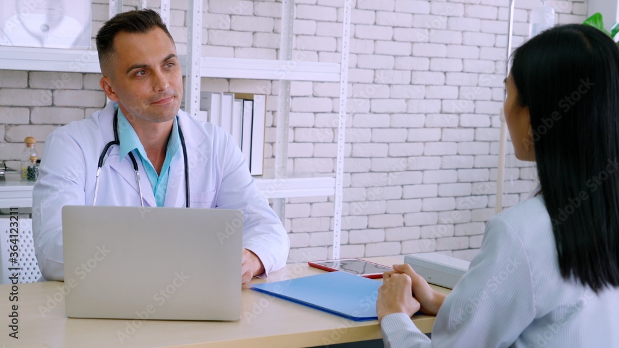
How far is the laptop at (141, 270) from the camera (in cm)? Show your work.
Edges: (63, 261), (241, 264)
Physical size: about 34.6 cm
Size in the image = sqrt((241 - 63)^2 + (264 - 261)^2) = 178 px
Focal length: about 640 px
Distance from the camera = focal length * physical size / size in the image = 640 * 34.6 / 178 = 124.4 cm
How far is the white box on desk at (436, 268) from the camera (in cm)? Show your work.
Edges: (404, 255), (466, 272)
Physical size: about 16.6 cm
Size in the image = sqrt((466 - 404)^2 + (272 - 255)^2) = 64 px
Distance from the camera = focal length * physical size / size in the image = 640 * 16.6 / 64 = 166.0 cm
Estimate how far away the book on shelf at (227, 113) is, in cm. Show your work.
Edges: (229, 93), (228, 133)
Physical size: about 17.5 cm
Size in the image = sqrt((229 - 228)^2 + (133 - 93)^2) = 40 px
Distance from the camera = focal length * physical size / size in the image = 640 * 17.5 / 40 = 280.0 cm
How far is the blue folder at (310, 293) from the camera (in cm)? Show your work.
Edges: (251, 285), (377, 318)
Physical size: about 30.2 cm
Size in the image = sqrt((377 - 251)^2 + (318 - 285)^2) = 130 px
Distance from the camera = focal length * physical size / size in the image = 640 * 30.2 / 130 = 148.7 cm
